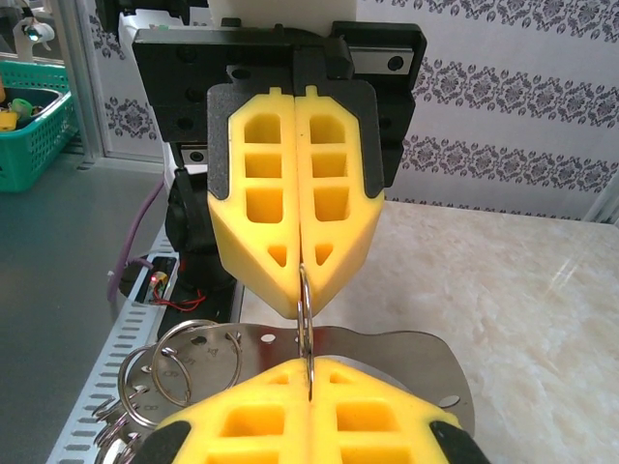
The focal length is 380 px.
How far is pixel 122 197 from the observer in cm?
58.3

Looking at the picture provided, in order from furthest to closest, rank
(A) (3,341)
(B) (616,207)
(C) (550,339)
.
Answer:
(B) (616,207) > (C) (550,339) > (A) (3,341)

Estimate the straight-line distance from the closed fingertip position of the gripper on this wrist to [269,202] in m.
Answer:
0.049

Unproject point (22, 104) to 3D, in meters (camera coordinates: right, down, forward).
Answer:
(-0.388, -0.177, 0.508)

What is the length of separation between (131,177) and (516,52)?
674 millimetres

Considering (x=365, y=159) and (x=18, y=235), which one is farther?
(x=18, y=235)

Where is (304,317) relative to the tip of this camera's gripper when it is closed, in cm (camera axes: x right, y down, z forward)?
(-0.2, -1.4, 0.7)

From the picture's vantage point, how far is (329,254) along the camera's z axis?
106mm

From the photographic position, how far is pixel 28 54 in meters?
0.921

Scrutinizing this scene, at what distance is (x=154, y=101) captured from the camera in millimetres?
135

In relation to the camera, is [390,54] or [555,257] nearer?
[390,54]

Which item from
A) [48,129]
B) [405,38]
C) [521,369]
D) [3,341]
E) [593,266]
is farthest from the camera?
[593,266]

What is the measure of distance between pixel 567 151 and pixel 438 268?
41.8 centimetres

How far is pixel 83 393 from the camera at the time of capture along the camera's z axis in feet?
1.098

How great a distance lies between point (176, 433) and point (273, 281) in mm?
45

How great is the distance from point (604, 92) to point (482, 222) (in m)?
0.314

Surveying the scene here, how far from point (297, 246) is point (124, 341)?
351 millimetres

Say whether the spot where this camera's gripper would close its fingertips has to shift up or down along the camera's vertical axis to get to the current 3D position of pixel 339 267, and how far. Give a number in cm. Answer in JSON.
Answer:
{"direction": "up", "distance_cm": 2.7}

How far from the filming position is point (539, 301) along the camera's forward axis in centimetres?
53.0

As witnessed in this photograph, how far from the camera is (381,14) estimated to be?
1.907 feet

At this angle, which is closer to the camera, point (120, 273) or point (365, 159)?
point (365, 159)

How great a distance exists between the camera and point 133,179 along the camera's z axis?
631 mm

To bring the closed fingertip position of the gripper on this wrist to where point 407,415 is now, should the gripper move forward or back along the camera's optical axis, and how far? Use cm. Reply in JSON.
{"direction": "back", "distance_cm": 2.8}

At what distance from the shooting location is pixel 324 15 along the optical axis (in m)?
0.142

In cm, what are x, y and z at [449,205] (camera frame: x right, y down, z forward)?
(29.3, -6.4, 79.6)

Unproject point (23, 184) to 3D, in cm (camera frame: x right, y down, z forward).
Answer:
(-41.2, -7.5, 54.2)

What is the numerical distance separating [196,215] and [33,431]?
22.1cm
